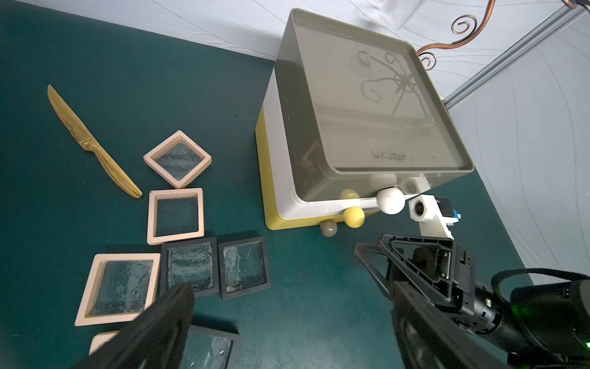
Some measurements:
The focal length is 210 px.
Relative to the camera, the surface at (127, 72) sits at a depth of 369 mm.
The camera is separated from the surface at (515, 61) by 600 mm.
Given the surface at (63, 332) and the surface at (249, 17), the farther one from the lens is the surface at (249, 17).
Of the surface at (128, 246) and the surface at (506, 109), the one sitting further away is the surface at (506, 109).
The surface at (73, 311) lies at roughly 234 mm from the camera.
